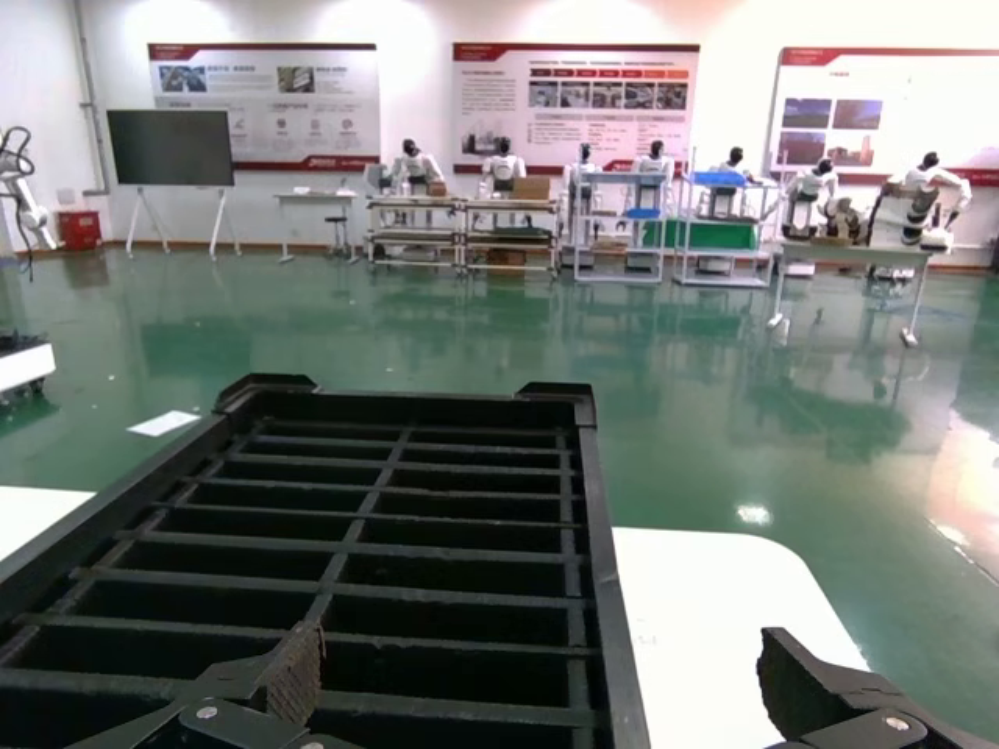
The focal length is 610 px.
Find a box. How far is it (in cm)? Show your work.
Pixel: (78, 225)
Edges: (79, 211), (79, 250)
Apparent span = 250 - 211 = 39 px
True span ~ 42.9 cm
Depth = focal length * true span / apparent span = 610 * 42.9 / 39 = 671.0 cm
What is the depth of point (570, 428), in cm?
56.6
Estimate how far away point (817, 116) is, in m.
6.21
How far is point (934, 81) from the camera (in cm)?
599.2
